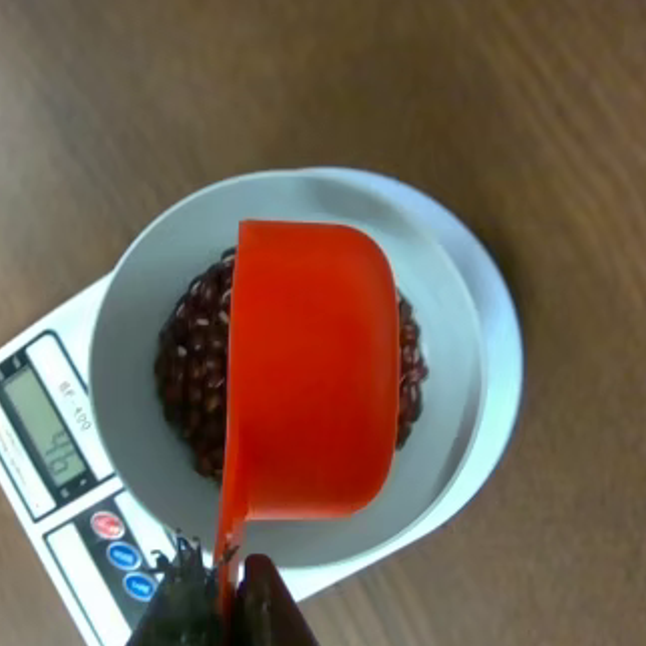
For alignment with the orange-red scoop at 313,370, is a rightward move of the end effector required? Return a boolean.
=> True
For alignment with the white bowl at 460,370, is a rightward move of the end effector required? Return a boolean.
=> True
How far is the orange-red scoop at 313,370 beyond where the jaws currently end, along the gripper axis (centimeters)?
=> Around 1.7 centimeters.
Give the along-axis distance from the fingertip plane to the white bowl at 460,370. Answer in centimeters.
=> Around 10.5 centimeters.
